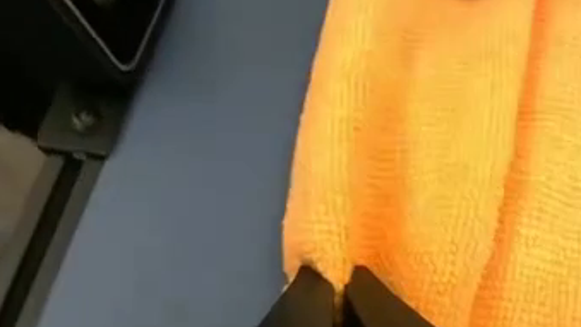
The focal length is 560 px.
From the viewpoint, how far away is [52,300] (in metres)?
0.132

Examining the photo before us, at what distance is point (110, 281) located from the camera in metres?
0.132

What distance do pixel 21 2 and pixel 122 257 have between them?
0.067m

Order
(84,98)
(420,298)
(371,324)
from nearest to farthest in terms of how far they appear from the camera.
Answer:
1. (371,324)
2. (420,298)
3. (84,98)

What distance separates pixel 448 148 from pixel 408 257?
0.029 meters

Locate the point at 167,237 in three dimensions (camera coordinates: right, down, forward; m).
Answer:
(-0.031, 0.018, 0.136)

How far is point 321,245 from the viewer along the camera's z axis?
111mm

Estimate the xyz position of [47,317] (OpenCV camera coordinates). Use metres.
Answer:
(-0.059, 0.037, 0.130)

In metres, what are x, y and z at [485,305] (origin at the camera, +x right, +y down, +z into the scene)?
(0.041, 0.030, 0.116)

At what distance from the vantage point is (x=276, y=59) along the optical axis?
0.159 metres

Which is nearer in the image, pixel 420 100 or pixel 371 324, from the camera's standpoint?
pixel 371 324

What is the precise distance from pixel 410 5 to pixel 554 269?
0.246ft

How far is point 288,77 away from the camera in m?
0.155

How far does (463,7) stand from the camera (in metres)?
0.152

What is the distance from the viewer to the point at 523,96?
0.139 meters

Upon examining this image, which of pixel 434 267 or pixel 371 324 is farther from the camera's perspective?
pixel 434 267

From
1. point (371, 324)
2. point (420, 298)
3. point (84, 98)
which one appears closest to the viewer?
point (371, 324)

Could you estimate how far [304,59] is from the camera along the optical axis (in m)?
0.157

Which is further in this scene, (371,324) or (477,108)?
(477,108)

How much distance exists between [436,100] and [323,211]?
4.6 centimetres

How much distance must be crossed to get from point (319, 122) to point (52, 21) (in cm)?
7.2

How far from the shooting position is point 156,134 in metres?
0.152

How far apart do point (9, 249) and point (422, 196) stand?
10.4 centimetres
